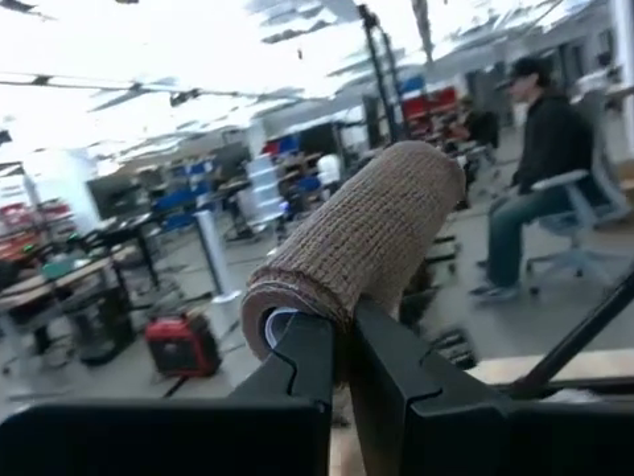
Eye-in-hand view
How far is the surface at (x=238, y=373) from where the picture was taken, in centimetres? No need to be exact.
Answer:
Around 286 cm.
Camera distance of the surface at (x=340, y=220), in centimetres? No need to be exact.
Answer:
11 cm.
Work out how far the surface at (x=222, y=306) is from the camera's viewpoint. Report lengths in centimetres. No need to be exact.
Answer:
The depth is 423 cm.
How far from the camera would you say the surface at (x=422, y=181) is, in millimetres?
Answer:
Its depth is about 131 mm.
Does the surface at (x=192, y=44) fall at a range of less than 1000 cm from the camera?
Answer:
yes
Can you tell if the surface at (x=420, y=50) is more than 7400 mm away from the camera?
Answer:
no
